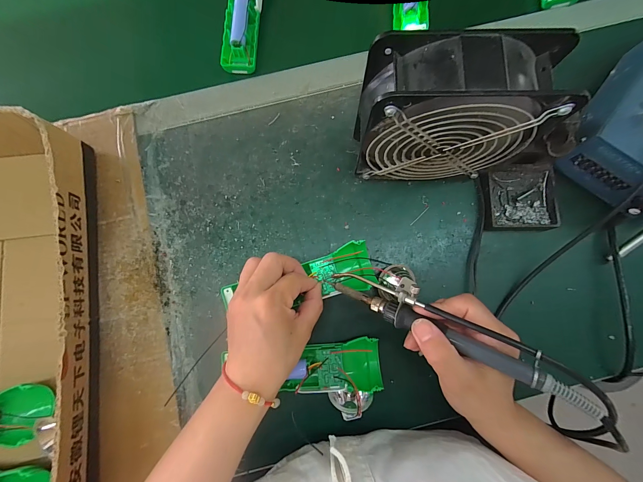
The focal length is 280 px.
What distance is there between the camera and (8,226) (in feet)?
1.228

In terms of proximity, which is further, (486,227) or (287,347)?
(486,227)

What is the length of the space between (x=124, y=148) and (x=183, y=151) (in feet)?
0.218

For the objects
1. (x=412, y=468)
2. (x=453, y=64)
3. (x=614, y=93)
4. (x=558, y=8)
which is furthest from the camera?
(x=558, y=8)

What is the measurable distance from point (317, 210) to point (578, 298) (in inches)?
12.81

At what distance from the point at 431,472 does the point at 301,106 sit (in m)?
0.369

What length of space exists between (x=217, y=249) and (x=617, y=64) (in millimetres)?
476

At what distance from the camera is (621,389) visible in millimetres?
886

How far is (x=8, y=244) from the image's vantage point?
0.310 metres

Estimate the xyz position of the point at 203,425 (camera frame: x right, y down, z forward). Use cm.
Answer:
(-8.8, 13.8, 21.0)

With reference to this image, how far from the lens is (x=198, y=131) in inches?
13.24

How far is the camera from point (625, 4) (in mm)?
294

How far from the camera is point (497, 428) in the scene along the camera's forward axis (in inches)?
8.76

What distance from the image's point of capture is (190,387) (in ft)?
0.985

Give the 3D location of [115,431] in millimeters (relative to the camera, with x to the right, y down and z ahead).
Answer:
(-209, 193, 286)

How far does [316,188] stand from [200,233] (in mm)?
144

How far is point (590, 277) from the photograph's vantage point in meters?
0.318

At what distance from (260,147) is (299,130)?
5.0 cm

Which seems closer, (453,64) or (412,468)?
(453,64)

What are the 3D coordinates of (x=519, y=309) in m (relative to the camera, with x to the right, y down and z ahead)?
(0.291, 0.101, 0.413)

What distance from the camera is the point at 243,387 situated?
21.3cm

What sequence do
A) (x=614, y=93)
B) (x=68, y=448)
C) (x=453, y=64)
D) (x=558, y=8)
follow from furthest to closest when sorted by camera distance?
(x=558, y=8) > (x=614, y=93) > (x=68, y=448) > (x=453, y=64)
